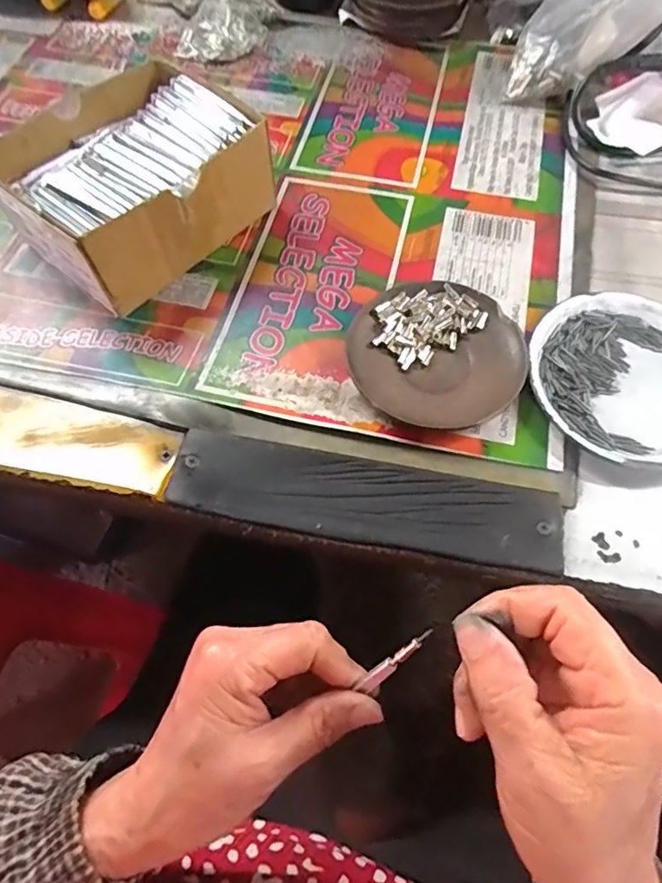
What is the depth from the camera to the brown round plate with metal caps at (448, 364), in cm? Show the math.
Opposite edges: (347, 355), (528, 356)
Physical span parallel to the image plane ≈ 12.1 cm
Span in the image = √((528 - 347)² + (356 - 355)²) = 181 px
Focal length ≈ 540 px
Distance from the camera = focal length × physical span / span in the image = 540 × 12.1 / 181 = 36.1 cm
